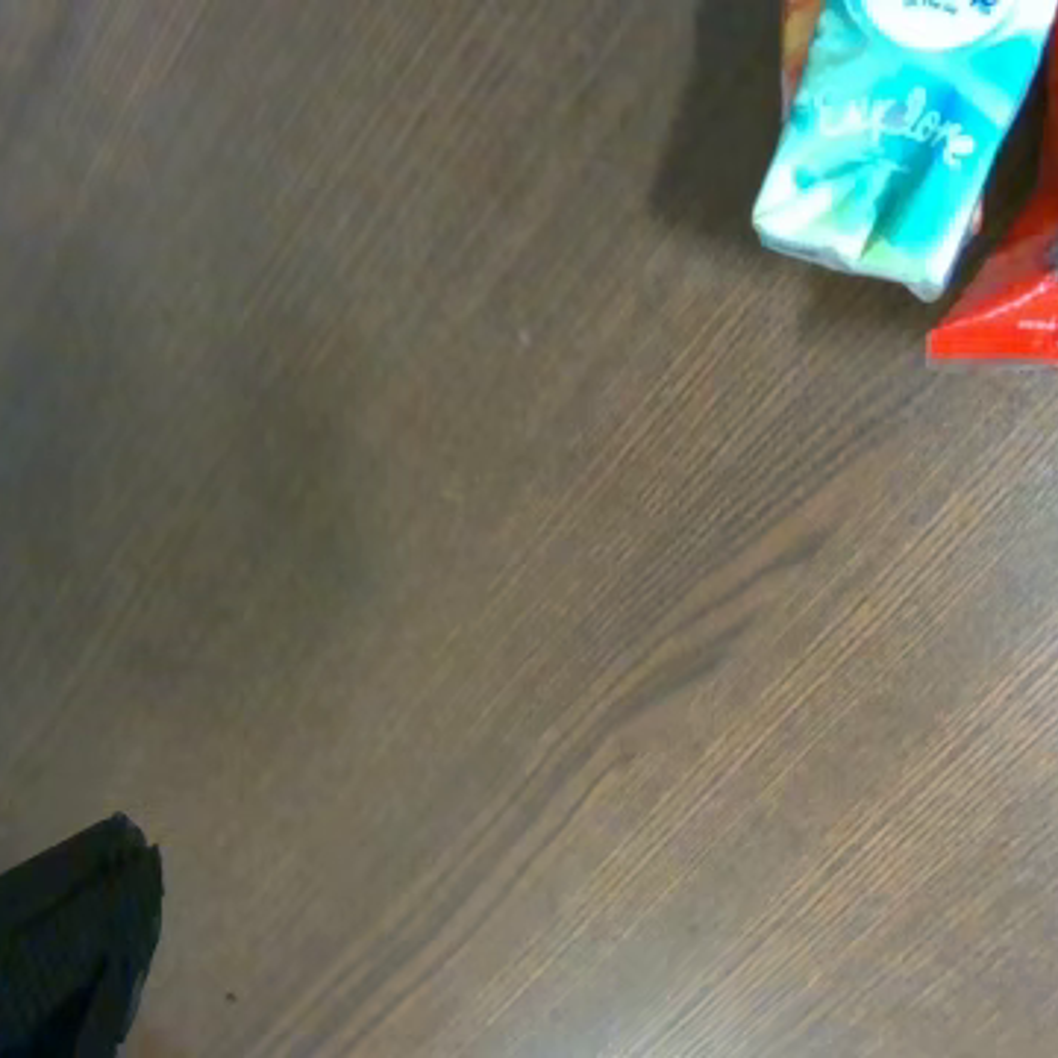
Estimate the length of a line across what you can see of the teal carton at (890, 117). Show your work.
Physical size ≈ 5.2 cm
Edges: (797, 86), (997, 153)
Size in the image = √((997 - 797)² + (153 - 86)²) = 211 px
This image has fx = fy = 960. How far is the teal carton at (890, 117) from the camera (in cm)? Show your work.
Distance from the camera = focal length · physical size / size in the image = 960 · 5.2 / 211 = 23.7 cm
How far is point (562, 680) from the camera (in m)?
0.322
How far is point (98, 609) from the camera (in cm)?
36.2
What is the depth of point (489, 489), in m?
0.321
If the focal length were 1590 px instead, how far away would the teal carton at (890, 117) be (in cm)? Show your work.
Distance from the camera = focal length · physical size / size in the image = 1590 · 5.2 / 211 = 39.2 cm
